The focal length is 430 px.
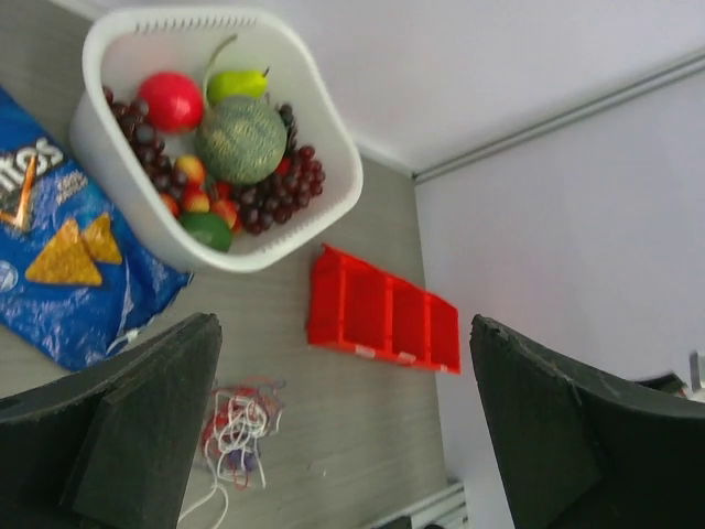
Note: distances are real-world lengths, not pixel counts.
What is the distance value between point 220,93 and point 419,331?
1.743 ft

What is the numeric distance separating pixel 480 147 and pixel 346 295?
496 millimetres

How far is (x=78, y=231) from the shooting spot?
46.0 centimetres

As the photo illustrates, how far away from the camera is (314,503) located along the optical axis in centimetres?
64.0

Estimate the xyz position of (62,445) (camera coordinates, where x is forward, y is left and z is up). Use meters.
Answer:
(0.067, 0.046, -0.028)

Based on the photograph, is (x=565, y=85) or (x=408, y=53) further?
(x=565, y=85)

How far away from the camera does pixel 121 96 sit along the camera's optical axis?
0.517m

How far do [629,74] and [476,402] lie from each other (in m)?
0.711

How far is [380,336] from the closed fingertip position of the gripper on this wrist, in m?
0.592

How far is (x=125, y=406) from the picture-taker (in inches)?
3.38

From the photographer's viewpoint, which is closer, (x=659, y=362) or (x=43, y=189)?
(x=43, y=189)

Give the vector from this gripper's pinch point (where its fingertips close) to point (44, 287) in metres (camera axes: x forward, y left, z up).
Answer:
(0.272, 0.301, -0.002)

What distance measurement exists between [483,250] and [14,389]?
0.852 meters

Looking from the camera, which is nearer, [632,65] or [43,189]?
[43,189]

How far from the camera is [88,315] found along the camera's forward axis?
0.441 m

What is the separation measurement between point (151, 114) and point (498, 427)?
55.6 centimetres

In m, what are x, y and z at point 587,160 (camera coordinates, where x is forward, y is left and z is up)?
(0.854, -0.466, 0.212)

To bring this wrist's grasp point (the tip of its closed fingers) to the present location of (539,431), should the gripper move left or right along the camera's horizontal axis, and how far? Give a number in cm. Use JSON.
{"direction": "right", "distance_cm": 4.5}

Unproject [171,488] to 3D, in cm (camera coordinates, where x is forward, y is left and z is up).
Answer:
(10.8, 4.6, -5.6)

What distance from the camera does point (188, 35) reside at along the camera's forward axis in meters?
0.505

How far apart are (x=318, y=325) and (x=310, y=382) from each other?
0.300 feet

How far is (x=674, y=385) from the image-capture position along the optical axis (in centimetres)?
40.0

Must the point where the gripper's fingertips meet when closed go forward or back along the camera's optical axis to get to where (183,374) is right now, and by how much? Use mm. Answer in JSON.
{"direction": "back", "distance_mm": 34}

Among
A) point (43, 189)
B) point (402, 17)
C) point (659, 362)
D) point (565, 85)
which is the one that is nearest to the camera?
point (43, 189)

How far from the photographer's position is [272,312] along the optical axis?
660 millimetres

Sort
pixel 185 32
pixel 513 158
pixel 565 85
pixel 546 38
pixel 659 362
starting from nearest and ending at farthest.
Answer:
pixel 185 32, pixel 546 38, pixel 659 362, pixel 565 85, pixel 513 158

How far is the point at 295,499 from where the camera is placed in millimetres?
617
